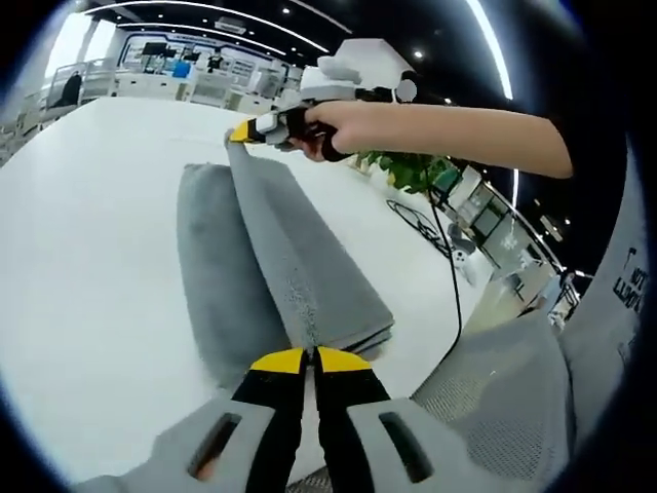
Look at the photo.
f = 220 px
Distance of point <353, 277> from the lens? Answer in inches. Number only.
10
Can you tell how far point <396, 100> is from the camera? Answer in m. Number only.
1.37
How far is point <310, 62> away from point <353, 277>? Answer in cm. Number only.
643
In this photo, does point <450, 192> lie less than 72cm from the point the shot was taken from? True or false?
false
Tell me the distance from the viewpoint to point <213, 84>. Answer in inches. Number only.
69
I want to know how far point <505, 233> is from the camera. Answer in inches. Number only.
189
